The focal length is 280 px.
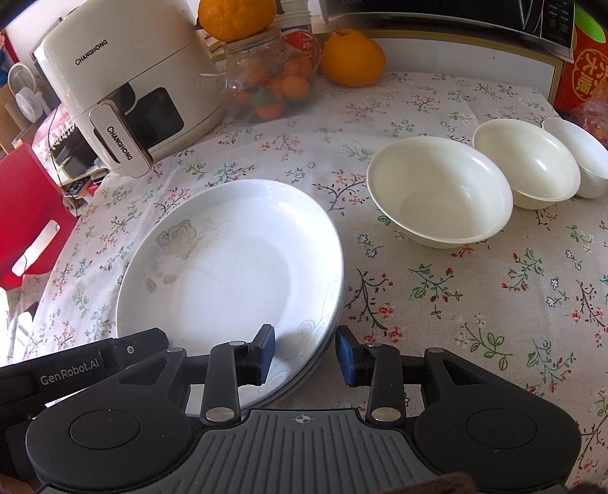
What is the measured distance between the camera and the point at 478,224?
0.198m

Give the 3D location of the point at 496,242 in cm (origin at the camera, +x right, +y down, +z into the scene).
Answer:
(15.7, -1.7, 19.3)

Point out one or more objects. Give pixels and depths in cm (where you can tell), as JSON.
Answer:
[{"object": "cream air fryer", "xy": [125, 99], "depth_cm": 26.1}, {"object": "loose orange", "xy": [353, 57], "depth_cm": 31.7}, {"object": "red chair", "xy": [27, 205]}]

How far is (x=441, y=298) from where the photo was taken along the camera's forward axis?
180mm

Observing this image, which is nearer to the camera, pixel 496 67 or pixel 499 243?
pixel 499 243

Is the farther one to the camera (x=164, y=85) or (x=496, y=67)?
(x=496, y=67)

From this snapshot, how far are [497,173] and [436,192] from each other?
0.063 meters

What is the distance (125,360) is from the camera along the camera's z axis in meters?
0.133

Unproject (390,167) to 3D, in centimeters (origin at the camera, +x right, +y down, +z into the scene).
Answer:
(7.1, -7.9, 21.5)

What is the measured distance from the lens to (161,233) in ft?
0.637

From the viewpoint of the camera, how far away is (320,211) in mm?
158

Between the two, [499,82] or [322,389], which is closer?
[322,389]

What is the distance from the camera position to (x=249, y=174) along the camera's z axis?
291 millimetres

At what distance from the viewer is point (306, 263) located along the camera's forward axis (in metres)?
0.169

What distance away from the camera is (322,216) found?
15.6cm

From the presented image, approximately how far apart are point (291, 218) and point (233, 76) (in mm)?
252

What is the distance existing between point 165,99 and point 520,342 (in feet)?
1.466

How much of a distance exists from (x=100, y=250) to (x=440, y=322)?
377 mm
